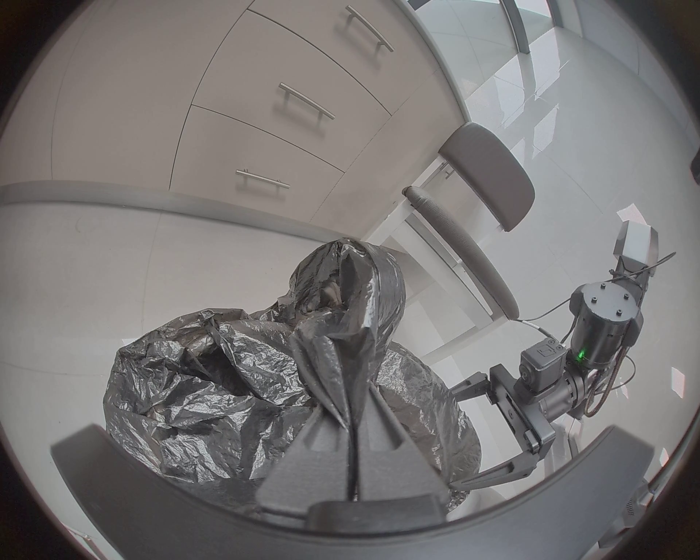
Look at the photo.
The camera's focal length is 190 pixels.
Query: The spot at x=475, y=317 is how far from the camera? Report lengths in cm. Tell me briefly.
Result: Close to 36.6 centimetres.
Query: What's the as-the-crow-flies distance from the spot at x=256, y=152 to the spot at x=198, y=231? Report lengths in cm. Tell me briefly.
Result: I'd say 28.6 centimetres.
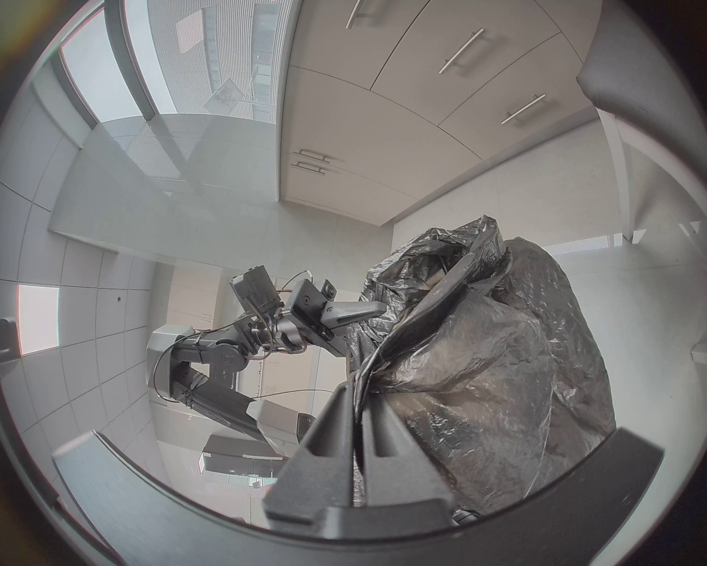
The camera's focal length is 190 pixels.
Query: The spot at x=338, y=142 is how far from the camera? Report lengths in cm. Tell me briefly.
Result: Close to 57.4 centimetres.
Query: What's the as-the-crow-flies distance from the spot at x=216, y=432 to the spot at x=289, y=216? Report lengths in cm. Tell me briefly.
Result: I'd say 340.1 centimetres.
